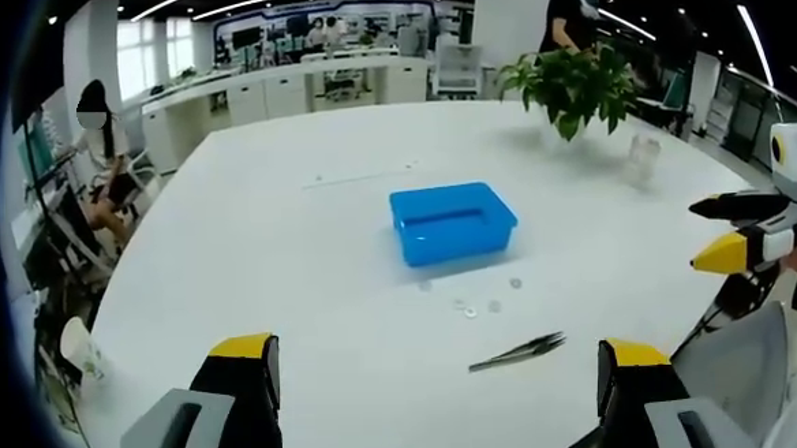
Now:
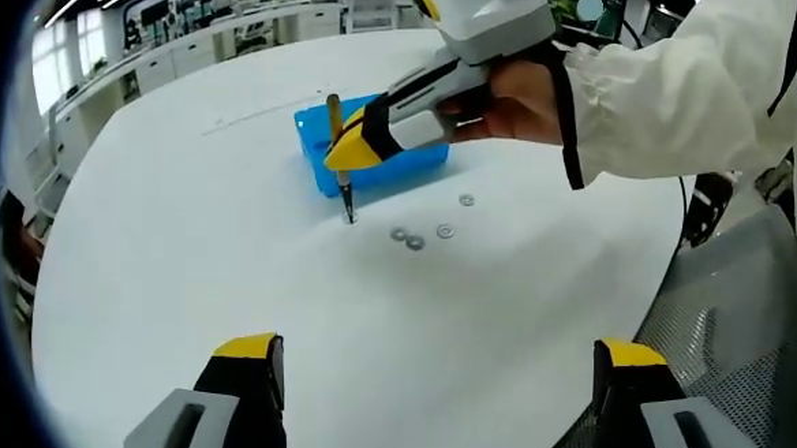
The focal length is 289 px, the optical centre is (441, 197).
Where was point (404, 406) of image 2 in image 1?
[438, 421]
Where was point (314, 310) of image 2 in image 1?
[389, 348]
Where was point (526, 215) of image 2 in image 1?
[561, 300]
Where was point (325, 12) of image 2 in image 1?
[413, 68]
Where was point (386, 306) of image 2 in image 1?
[442, 354]
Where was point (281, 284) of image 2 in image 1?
[367, 326]
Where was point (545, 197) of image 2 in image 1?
[581, 286]
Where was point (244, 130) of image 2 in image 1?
[342, 193]
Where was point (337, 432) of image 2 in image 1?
[386, 430]
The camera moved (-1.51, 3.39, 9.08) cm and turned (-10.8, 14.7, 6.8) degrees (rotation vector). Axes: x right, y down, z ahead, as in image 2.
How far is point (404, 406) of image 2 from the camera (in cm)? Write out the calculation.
Same point in image 1: (438, 421)
Lens distortion: too large to triangulate
Depth ~ 15.2 cm
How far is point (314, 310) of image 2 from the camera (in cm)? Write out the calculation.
Same point in image 1: (389, 348)
Lens distortion: too large to triangulate
Depth ~ 19.4 cm
